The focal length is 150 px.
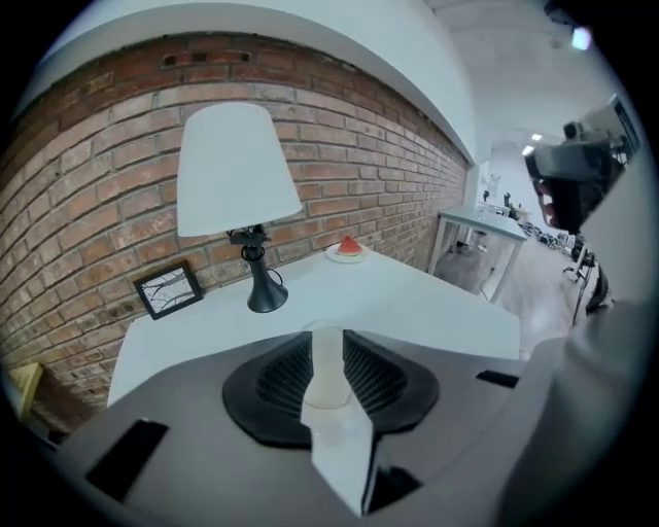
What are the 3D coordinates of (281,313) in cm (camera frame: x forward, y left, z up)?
(30.9, 9.9, -11.1)

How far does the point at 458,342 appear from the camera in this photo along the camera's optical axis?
0.676 ft

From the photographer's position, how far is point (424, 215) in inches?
41.85

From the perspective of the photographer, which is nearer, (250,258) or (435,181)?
(250,258)

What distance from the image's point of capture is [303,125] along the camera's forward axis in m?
0.363

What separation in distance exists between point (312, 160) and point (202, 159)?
0.349m

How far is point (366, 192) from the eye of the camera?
0.602 meters

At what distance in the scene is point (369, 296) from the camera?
1.108 feet

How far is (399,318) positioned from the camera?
0.903ft

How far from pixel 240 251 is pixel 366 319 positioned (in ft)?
1.172

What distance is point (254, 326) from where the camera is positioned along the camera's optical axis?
27.7 centimetres

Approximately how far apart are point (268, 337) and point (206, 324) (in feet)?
0.503

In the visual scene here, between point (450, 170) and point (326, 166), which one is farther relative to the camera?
point (450, 170)

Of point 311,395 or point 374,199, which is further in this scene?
point 374,199

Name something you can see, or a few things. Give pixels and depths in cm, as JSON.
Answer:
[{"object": "soap", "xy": [327, 379], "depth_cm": 19.0}, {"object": "white shade", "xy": [232, 174], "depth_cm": 16.0}]

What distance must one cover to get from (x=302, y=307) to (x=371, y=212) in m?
0.521

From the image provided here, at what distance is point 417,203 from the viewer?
3.023 feet

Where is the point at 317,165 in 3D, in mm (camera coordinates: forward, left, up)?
(438, 35, 297)
